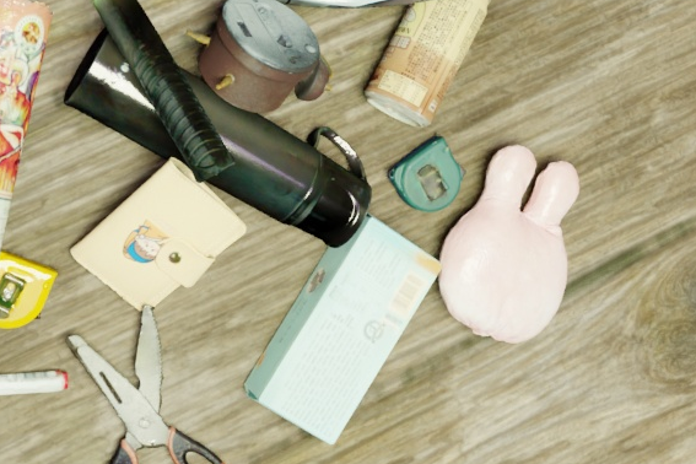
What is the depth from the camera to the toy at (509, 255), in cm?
93.1
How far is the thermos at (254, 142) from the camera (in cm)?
86.9
